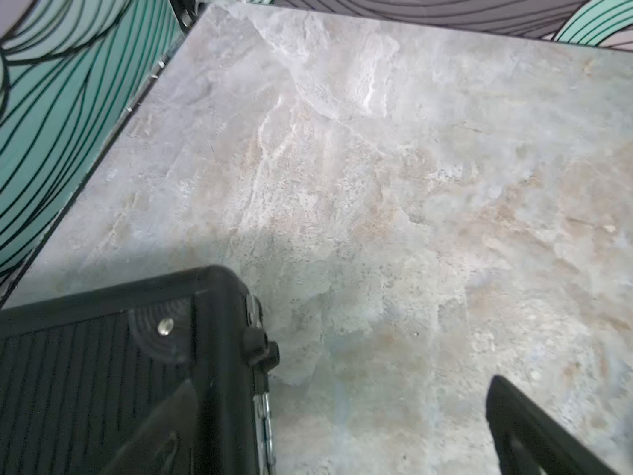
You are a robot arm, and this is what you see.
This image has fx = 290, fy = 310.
Operator: Can you confirm the jaws are lined up with the case at pixel (68, 361) to within 5 centimetres? Answer yes or no.
Robot: No.
Operator: How far does the arm still need to advance before the fingertips are even with the case at pixel (68, 361)? Answer in cm. A rough figure will do. Write numbers in words.
Robot: Two centimetres.
